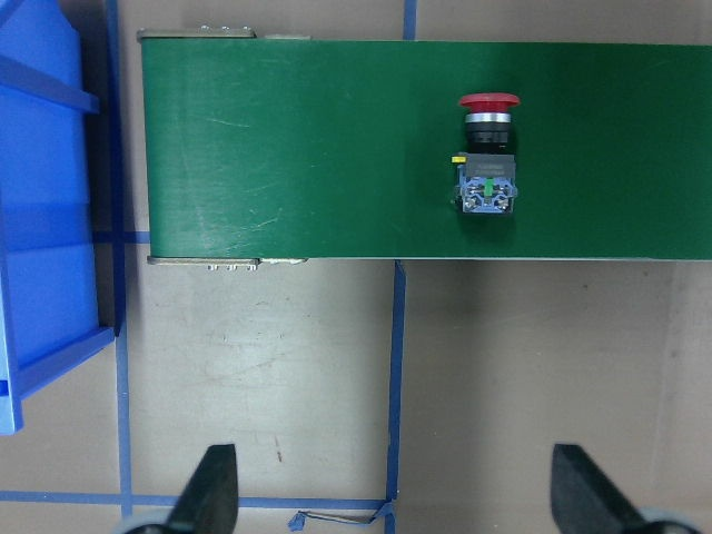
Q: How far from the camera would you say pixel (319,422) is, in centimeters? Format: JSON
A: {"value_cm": 46.1}
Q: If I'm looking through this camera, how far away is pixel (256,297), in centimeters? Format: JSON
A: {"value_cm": 44.6}
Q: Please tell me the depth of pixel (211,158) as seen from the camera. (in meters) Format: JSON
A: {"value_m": 0.362}
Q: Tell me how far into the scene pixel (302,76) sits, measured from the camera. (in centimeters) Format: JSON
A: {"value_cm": 35.6}
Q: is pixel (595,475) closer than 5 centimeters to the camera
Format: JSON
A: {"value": false}
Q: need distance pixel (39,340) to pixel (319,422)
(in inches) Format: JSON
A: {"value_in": 9.1}
